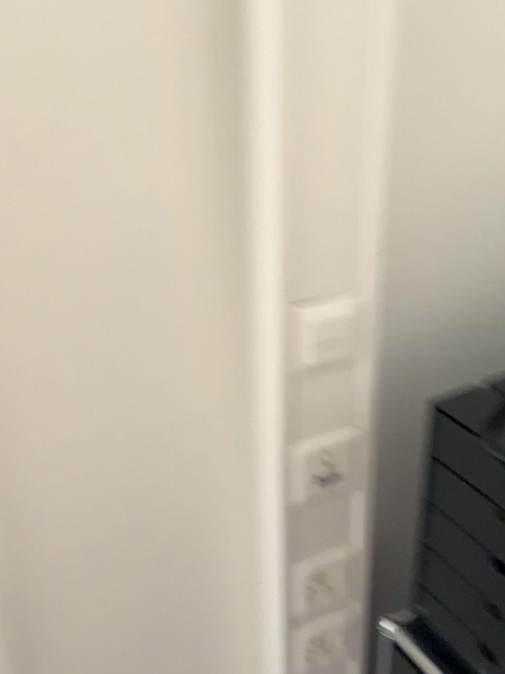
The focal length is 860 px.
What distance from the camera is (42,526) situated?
3.15ft

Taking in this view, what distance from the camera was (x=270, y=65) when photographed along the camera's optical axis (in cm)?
82

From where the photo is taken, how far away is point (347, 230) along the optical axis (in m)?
0.88

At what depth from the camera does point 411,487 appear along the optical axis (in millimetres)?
1164

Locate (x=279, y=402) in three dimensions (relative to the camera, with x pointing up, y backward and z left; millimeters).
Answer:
(-73, -968, -30)

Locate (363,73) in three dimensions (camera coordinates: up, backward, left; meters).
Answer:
(0.25, -0.81, -0.10)

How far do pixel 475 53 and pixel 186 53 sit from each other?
335 millimetres

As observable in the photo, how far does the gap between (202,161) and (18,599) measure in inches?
21.0

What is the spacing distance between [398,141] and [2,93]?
1.34 feet

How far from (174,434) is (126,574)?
20cm

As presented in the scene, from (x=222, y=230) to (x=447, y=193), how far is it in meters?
0.28

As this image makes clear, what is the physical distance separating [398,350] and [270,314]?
0.63 ft

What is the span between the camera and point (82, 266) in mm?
853

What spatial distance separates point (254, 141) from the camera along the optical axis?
2.79 ft

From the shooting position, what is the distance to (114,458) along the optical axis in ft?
3.16

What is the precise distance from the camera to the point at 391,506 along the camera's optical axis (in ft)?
3.78

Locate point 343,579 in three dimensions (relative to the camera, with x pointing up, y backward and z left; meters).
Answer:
(-0.31, -1.10, -0.12)

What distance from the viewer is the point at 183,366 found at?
949 mm
